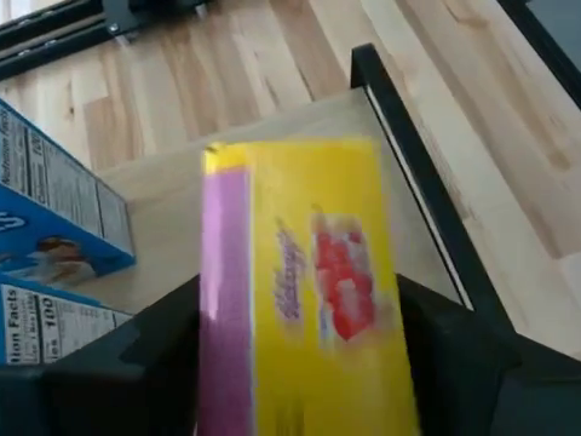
Q: Given point (576, 47) and point (51, 68), return the one farther from the camera.
A. point (51, 68)
B. point (576, 47)
A: A. point (51, 68)
Q: Estimate depth: point (473, 196).
A. 16.3 cm
B. 24.3 cm
C. 10.9 cm
D. 36.4 cm
A: D. 36.4 cm
Q: Let me know the depth of point (354, 217).
A. 8.0 cm
B. 32.6 cm
C. 16.1 cm
D. 65.7 cm
A: A. 8.0 cm
Q: Which of point (104, 151) or point (340, 216) is the shorter distance from the camera?
A. point (104, 151)
B. point (340, 216)
A: B. point (340, 216)
Q: Find the distance between point (318, 256) and the camera.
A. 14.2 cm
B. 26.1 cm
C. 7.7 cm
A: C. 7.7 cm
Q: Tell me the distance between point (340, 216) and point (473, 196).
A. 59.3 cm
B. 32.5 cm
A: B. 32.5 cm
Q: how far point (104, 151) from point (51, 68)
A. 16.5 cm
B. 8.8 cm
A: A. 16.5 cm
